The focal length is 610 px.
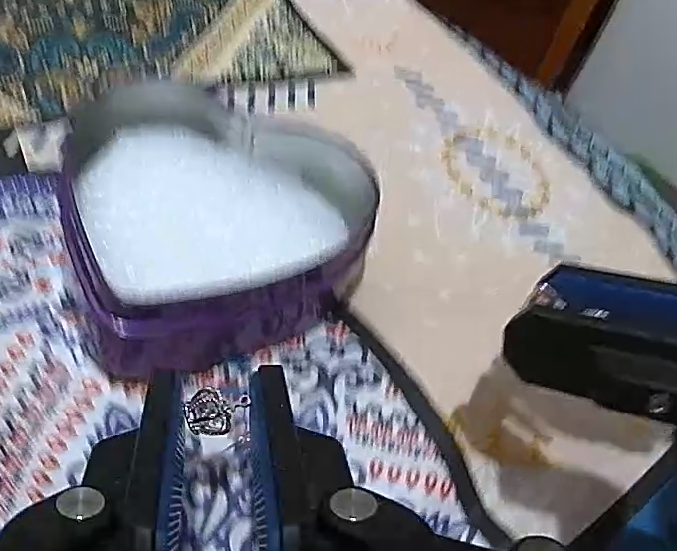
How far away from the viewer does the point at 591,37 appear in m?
1.163

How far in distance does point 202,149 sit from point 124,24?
4.01 inches

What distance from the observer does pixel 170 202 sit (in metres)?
0.181

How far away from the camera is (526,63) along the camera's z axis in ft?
5.474

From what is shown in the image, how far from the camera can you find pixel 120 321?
14.4cm

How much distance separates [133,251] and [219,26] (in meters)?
0.163

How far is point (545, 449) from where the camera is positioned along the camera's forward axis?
174 mm

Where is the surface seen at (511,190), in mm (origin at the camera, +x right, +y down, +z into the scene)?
(78, -36, 265)

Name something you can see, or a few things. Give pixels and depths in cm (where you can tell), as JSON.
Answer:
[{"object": "heart-shaped tin", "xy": [219, 228], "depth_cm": 18.1}, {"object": "small silver ring", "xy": [213, 414]}]

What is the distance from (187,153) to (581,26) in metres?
1.189

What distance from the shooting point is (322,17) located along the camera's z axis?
313 millimetres

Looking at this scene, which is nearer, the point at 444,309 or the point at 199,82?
the point at 444,309

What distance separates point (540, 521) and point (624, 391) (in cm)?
6.3

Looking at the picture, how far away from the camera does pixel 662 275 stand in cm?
25.7

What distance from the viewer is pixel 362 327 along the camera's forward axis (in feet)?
0.635

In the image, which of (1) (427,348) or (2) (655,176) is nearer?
(1) (427,348)

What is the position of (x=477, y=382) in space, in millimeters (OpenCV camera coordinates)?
(43, 33, 184)

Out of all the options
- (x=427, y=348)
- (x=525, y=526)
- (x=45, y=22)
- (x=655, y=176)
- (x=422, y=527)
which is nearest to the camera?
(x=422, y=527)
